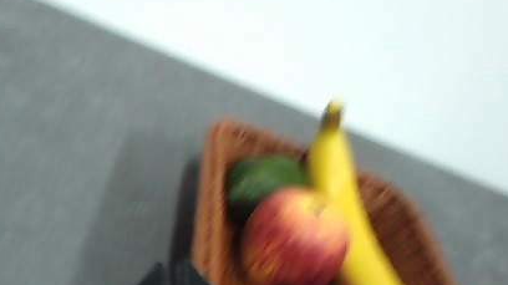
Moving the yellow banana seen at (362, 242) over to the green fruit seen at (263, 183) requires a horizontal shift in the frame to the left.
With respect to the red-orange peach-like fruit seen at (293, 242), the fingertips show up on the left side of the frame.
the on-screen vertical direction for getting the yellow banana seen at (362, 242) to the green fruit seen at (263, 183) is up
